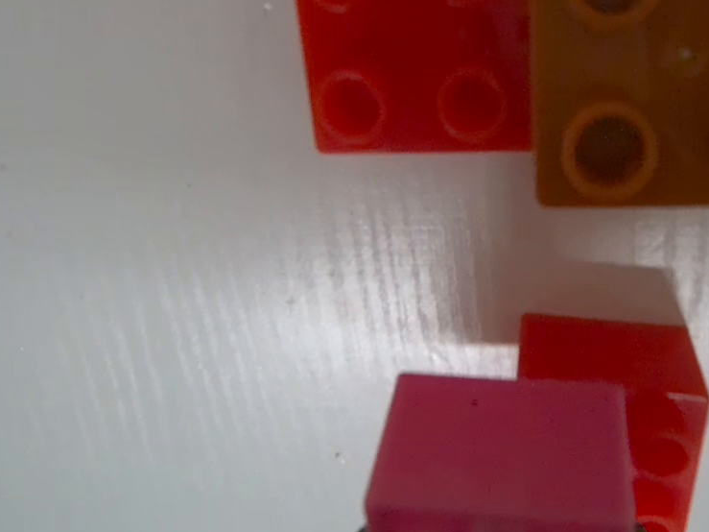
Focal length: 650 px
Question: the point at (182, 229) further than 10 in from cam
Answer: no

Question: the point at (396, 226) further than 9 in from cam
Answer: no

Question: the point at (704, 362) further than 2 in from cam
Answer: yes

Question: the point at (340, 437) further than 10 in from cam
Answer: no

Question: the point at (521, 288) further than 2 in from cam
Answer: yes

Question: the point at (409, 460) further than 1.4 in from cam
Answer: yes

